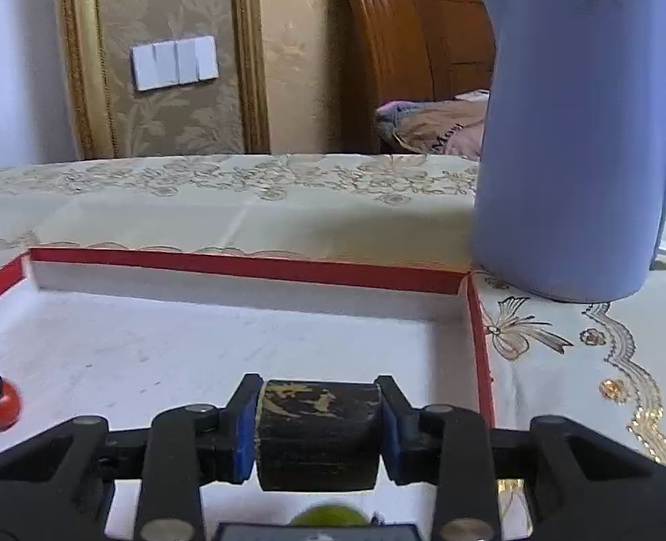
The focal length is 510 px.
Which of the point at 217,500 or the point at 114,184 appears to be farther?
the point at 114,184

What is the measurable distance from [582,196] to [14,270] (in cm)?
40.3

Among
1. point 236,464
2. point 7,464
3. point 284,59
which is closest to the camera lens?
point 7,464

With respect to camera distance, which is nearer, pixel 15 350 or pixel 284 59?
pixel 15 350

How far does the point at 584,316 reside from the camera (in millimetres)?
311

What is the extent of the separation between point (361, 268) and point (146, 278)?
0.146m

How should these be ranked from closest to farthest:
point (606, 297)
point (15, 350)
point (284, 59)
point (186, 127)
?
point (15, 350), point (606, 297), point (186, 127), point (284, 59)

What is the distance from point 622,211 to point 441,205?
0.195 m

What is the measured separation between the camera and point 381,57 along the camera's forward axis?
3.694 ft

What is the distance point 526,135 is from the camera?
1.037 feet

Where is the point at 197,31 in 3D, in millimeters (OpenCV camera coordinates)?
(-275, -490, 944)

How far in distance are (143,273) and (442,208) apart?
0.276 meters

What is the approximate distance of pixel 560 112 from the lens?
0.293m

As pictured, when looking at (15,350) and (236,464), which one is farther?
(15,350)

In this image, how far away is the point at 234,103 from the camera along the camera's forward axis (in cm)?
105.5

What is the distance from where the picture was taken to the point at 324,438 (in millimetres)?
118

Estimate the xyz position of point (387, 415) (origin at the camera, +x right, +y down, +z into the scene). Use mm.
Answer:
(13, 34, 115)

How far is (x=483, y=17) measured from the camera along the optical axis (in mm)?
1316

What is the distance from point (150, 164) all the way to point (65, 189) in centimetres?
11.8

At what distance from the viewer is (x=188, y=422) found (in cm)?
9.1

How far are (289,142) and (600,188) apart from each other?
986 mm

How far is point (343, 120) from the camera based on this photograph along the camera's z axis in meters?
1.272

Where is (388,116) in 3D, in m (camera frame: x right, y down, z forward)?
(0.127, -0.349, 1.120)
